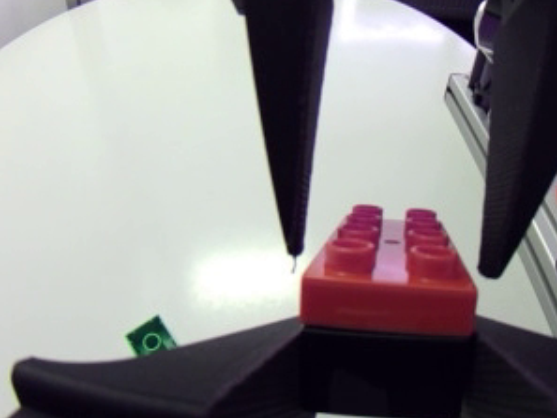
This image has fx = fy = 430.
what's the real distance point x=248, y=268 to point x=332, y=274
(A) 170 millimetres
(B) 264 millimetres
(B)
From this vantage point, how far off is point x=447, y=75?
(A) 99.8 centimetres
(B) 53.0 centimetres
(B)
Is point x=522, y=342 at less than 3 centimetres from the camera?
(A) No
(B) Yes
(A)
